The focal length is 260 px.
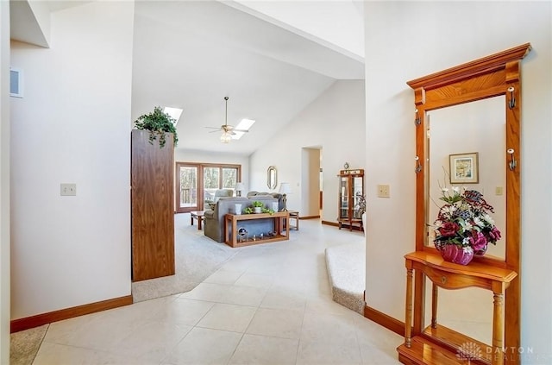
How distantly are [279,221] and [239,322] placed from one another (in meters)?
3.40

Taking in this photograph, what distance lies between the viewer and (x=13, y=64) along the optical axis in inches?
80.6

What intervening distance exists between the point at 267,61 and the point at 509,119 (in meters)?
5.10

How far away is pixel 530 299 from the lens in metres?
1.39

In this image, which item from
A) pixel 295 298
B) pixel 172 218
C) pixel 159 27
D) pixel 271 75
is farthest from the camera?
pixel 271 75

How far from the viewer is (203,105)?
7008 millimetres

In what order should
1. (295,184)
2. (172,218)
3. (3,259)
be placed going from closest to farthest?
1. (3,259)
2. (172,218)
3. (295,184)

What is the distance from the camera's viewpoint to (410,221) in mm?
1970

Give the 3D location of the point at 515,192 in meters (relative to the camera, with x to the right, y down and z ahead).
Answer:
(1.33, 0.06, 1.43)

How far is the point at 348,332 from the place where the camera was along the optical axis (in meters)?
2.05

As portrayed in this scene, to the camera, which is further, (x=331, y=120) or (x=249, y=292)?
(x=331, y=120)

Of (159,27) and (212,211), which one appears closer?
(159,27)

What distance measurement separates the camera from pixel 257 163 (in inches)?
418

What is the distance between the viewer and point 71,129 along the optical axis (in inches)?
88.0

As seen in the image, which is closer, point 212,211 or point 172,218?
point 172,218

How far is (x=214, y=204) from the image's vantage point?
5562mm

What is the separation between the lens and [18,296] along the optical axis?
81.6 inches

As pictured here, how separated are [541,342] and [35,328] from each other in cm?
344

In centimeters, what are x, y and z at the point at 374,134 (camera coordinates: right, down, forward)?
(85, -41, 221)

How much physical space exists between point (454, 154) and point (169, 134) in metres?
2.89

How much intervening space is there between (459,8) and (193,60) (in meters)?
4.90

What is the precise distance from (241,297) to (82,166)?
1.94 metres

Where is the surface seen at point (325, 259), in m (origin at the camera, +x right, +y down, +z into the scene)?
(0.75, 1.17, 3.92)
